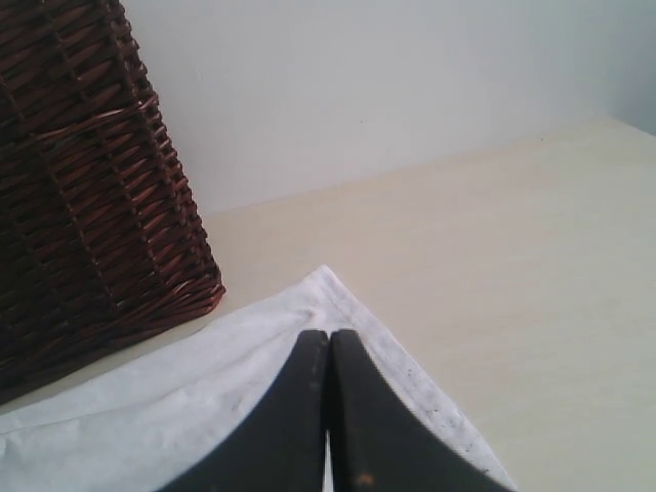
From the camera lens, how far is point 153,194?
417mm

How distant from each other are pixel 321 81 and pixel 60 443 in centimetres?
44.4

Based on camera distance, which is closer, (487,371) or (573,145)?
(487,371)

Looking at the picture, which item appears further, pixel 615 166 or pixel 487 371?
pixel 615 166

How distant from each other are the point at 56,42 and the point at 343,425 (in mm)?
356

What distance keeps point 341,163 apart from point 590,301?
353 millimetres

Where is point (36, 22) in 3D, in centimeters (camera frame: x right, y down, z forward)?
(-19.0, -13.1, 33.5)

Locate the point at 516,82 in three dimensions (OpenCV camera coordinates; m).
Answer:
(0.235, -0.171, 0.629)

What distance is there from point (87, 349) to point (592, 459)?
394mm

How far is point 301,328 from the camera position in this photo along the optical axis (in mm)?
437

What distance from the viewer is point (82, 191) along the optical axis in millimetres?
390

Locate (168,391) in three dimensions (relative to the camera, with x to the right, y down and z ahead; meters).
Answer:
(-0.121, 0.131, 0.393)

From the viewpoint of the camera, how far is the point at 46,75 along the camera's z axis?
1.145 feet

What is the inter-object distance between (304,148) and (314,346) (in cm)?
55.6

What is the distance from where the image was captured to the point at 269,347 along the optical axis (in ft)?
1.377

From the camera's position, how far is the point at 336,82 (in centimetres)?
60.6

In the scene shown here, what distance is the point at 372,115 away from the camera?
2.077 ft

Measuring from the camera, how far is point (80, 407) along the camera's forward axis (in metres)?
0.392

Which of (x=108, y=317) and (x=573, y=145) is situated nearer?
(x=108, y=317)

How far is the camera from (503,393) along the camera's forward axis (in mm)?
343

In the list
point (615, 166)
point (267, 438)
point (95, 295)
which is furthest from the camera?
point (615, 166)

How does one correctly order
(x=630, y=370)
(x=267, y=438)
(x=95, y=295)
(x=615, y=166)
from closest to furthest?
(x=267, y=438), (x=630, y=370), (x=95, y=295), (x=615, y=166)

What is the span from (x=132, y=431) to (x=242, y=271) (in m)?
0.206
